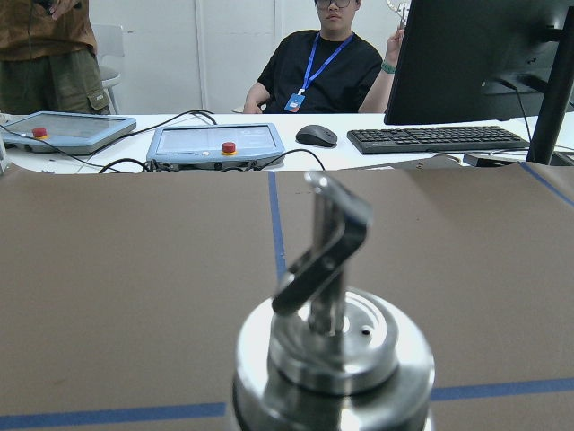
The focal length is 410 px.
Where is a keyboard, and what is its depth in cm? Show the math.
Location: (461, 138)
Opposite edges: (351, 141), (520, 137)
Apparent span = sqrt((520 - 351)**2 + (141 - 137)**2) = 169 px
Physical span ~ 43.0 cm
Depth = focal length * physical span / apparent span = 410 * 43.0 / 169 = 104.3 cm
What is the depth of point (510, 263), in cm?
43.3
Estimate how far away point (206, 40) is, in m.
2.308
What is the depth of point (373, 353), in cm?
13.1
